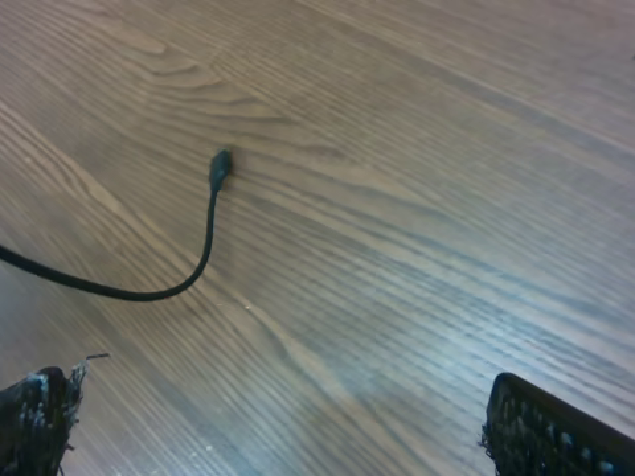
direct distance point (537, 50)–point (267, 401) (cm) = 29.3
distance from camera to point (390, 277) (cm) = 27.1
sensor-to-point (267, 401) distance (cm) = 26.0
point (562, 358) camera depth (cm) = 24.5
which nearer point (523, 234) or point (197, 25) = point (523, 234)
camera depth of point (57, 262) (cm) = 30.8
